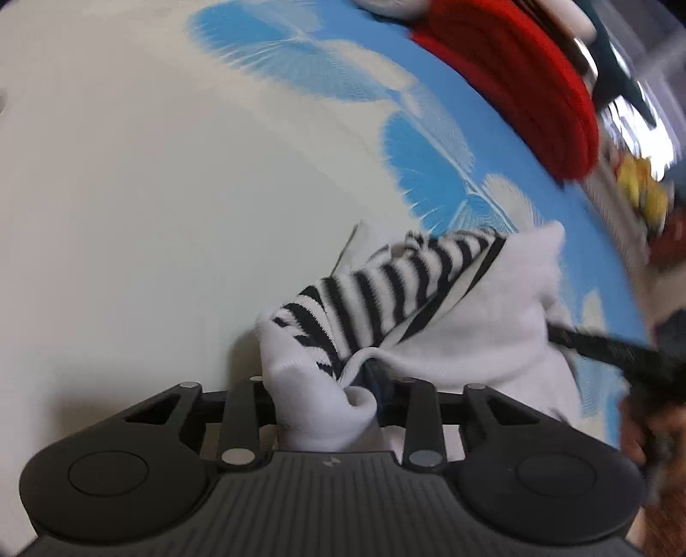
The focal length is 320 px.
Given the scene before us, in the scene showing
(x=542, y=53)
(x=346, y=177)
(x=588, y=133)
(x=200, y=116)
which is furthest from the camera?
(x=588, y=133)

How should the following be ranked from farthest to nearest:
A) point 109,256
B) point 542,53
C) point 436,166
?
point 542,53 → point 436,166 → point 109,256

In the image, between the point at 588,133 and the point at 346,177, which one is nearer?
the point at 346,177

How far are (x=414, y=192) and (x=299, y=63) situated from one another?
0.207 metres

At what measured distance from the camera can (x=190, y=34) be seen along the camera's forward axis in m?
0.244

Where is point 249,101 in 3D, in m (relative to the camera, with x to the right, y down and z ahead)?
(-0.076, -0.166, 0.245)

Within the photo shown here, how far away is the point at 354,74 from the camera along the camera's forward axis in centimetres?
35.4

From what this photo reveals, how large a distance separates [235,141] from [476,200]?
0.307 m

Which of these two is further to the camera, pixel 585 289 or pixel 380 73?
pixel 585 289

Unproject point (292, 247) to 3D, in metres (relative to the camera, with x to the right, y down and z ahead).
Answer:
(-0.028, -0.026, 0.213)

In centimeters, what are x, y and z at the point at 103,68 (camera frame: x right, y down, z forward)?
(-21.2, -20.1, 18.1)

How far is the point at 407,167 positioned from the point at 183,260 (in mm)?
250

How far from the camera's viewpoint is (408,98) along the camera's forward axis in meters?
0.401

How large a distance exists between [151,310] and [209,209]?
0.076 m

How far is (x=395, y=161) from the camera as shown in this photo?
31.2 cm

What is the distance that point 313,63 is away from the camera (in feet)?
1.046

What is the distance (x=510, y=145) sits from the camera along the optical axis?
57.0 centimetres

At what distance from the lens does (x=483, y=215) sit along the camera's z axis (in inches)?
14.65

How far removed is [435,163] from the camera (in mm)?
357

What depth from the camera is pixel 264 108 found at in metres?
0.250

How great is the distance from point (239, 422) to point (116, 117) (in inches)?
9.48

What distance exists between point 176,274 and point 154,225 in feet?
0.117

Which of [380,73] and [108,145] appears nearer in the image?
[108,145]
